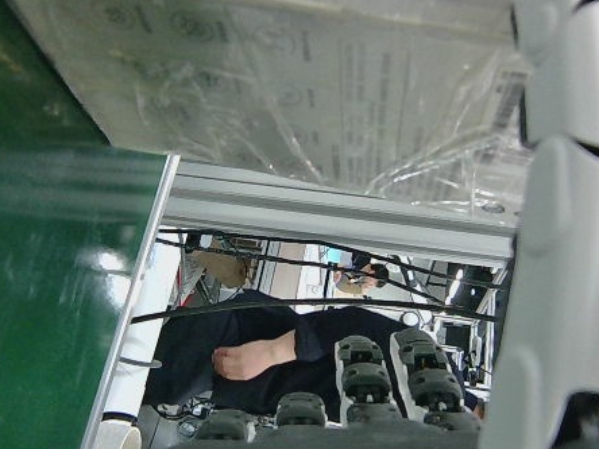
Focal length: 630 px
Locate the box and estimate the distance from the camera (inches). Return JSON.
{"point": [281, 50], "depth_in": 5.5}
